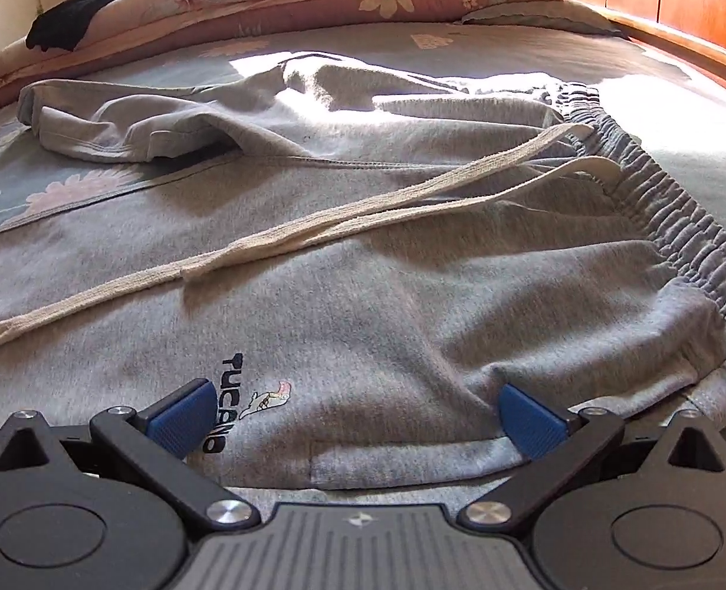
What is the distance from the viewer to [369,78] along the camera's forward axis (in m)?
0.374

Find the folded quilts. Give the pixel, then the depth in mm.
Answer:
(281,5), 858 mm

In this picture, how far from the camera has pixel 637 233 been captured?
0.194 m

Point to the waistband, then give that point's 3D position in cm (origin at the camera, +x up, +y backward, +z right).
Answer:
[688,232], at (2.9, -17.1, 16.0)

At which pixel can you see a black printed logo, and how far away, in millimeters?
(225,403), 150 millimeters

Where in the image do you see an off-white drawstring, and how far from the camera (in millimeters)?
[234,256], 204 millimeters

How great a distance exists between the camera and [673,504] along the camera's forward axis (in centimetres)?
4.9

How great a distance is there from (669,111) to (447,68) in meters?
0.279

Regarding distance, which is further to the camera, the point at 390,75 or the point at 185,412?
the point at 390,75

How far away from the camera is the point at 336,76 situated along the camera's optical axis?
1.248ft

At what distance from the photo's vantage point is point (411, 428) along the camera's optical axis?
0.140m

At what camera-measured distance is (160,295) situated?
199 mm

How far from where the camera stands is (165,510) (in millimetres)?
53

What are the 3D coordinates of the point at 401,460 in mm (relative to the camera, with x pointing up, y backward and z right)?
(-52, -131, 12)

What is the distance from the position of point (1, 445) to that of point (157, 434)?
0.041 metres

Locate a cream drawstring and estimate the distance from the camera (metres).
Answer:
(281, 238), 0.213 metres

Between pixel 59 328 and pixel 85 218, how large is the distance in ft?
0.374

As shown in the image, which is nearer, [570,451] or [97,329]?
[570,451]

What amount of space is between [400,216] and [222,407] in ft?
0.402

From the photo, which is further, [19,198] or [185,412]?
[19,198]

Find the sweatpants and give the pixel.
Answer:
[375,303]

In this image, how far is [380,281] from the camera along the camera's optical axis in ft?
0.623

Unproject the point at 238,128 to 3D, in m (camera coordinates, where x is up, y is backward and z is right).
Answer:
(0.114, -0.278, -0.085)
